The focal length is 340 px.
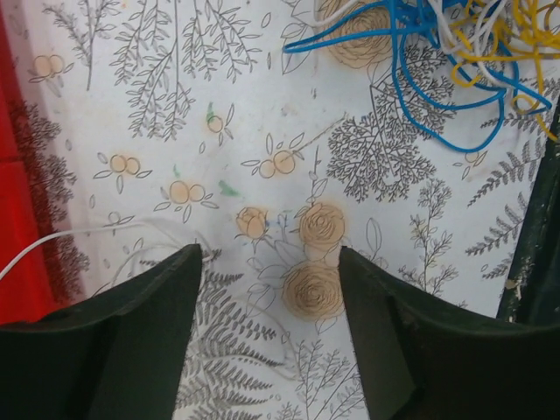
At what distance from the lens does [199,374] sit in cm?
22.3

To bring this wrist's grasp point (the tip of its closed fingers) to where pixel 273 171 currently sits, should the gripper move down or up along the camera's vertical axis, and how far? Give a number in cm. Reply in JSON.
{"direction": "up", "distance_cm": 4.1}

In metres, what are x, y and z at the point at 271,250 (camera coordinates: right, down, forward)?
(-0.001, 0.022, 0.200)

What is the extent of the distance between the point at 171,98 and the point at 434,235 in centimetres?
16.4

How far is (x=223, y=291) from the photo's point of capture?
0.21 metres

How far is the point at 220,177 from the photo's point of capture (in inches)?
7.47

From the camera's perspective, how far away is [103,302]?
0.273 feet

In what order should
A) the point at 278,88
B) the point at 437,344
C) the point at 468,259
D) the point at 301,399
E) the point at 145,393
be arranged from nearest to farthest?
the point at 437,344, the point at 145,393, the point at 278,88, the point at 468,259, the point at 301,399

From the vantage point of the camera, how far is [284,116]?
0.594 feet

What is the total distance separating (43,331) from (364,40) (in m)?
0.18

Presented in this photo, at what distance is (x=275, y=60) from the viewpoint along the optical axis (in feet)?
0.57

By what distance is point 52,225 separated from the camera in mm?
198

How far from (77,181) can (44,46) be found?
7.0 centimetres

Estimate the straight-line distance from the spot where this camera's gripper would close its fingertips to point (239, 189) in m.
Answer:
0.06

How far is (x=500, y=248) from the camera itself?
0.20 meters

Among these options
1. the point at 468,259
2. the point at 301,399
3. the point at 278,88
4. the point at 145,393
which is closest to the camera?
the point at 145,393

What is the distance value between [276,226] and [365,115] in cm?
7.7

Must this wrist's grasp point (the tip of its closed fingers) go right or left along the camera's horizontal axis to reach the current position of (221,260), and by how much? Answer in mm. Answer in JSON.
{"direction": "left", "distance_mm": 29}

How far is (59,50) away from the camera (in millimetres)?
174

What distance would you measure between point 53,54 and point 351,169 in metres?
0.17

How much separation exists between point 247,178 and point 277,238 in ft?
0.13

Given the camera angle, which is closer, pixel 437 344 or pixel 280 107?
pixel 437 344

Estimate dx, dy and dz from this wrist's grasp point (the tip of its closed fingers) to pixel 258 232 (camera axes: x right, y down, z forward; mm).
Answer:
(-7, -7, 48)

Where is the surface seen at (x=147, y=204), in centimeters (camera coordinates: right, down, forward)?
(-7.1, -0.5, 19.4)

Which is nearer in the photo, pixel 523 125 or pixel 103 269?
pixel 523 125

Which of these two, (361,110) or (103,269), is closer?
(361,110)

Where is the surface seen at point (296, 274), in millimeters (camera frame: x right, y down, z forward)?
(14, 36, 204)
